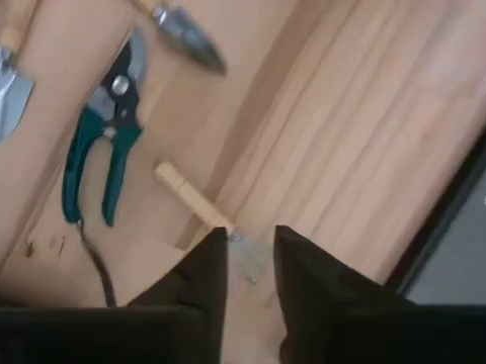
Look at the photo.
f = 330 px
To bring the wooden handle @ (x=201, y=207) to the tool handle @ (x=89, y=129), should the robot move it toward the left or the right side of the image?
Left
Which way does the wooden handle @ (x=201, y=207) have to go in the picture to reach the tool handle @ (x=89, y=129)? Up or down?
Up
